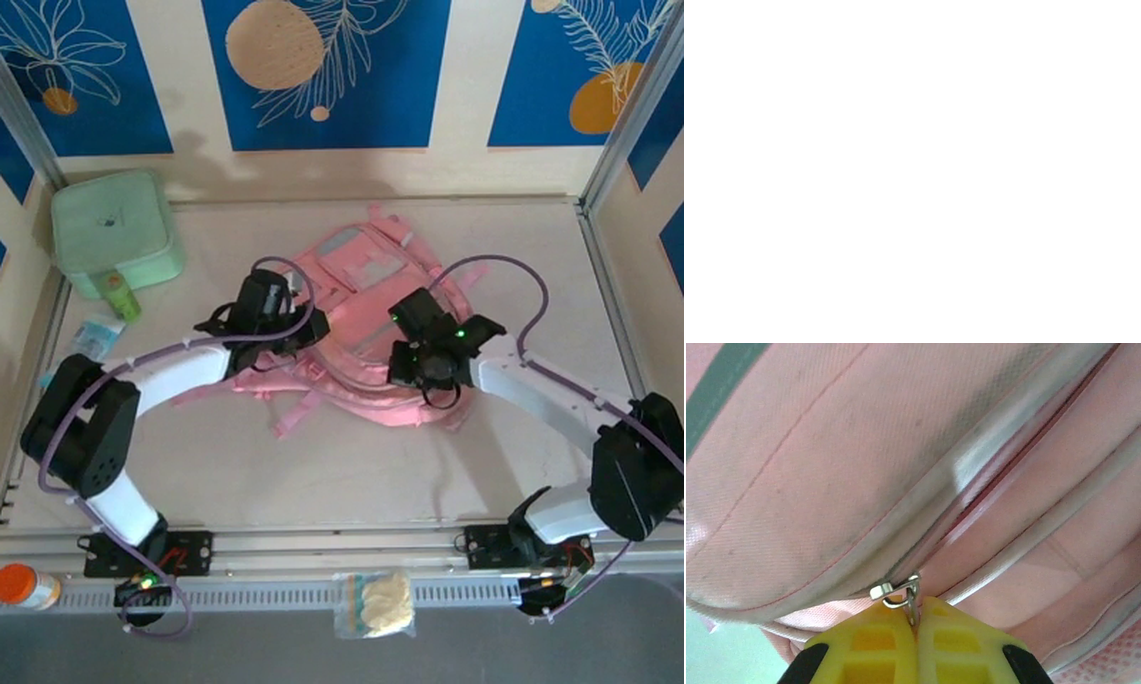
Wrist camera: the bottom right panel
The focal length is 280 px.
The zip track at (1006, 464) is at a depth of 8 centimeters.
The estimated depth of the point at (1132, 452) from the camera is 8 centimeters.
Measured from the camera, the point at (975, 402) is 7 centimeters away.
The z-distance from the camera to the point at (973, 576) is 10 centimeters.
The depth of the point at (1100, 401) is 8 centimeters.
Going straight from the zip track at (1006, 464) to the point at (1132, 452) covers 4 centimeters.
In the real scene, the point at (1100, 401) and the point at (975, 402) are separated by 4 centimeters, point to point.
The distance from the camera to the point at (1024, 509) is 9 centimeters.
